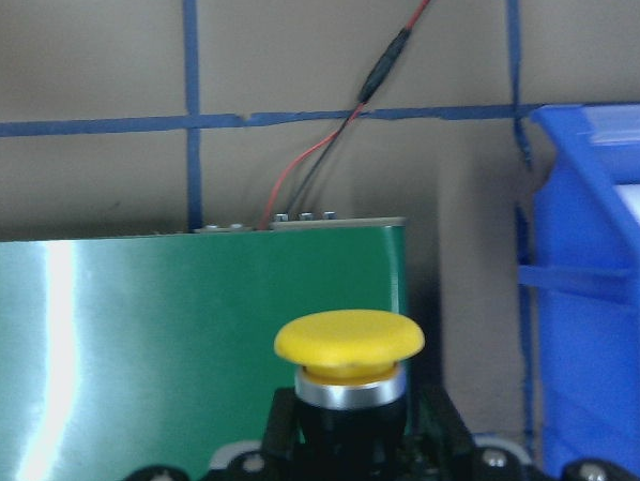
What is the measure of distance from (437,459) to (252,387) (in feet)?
0.558

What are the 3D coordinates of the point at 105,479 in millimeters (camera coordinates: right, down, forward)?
(-123, 136, 284)

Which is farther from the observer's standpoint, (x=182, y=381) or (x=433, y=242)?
(x=433, y=242)

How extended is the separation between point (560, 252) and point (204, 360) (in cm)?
22.9

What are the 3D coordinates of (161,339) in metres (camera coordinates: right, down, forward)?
(-0.091, 0.057, 0.287)

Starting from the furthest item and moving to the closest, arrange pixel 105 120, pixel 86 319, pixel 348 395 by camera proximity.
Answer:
pixel 105 120, pixel 86 319, pixel 348 395

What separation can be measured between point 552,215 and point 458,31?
5.95 inches

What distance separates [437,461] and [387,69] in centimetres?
28.9

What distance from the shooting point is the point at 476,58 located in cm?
36.4

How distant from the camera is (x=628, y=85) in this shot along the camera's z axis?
0.367m

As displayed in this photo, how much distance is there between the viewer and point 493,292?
36.4cm

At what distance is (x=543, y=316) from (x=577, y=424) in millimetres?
74

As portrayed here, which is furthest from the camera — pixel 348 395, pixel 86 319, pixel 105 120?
pixel 105 120

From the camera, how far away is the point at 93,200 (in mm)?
357

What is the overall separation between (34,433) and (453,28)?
38.1 centimetres

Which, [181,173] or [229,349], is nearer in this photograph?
[229,349]

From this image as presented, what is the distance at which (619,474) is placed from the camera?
103 mm

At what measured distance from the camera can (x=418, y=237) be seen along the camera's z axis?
1.188 ft

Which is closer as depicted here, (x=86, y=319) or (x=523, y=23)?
(x=86, y=319)

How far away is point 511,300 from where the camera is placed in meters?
0.364

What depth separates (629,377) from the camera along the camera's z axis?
0.248m

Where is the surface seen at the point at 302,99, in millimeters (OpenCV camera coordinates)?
(-13, -103, 361)

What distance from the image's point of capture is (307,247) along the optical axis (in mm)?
289
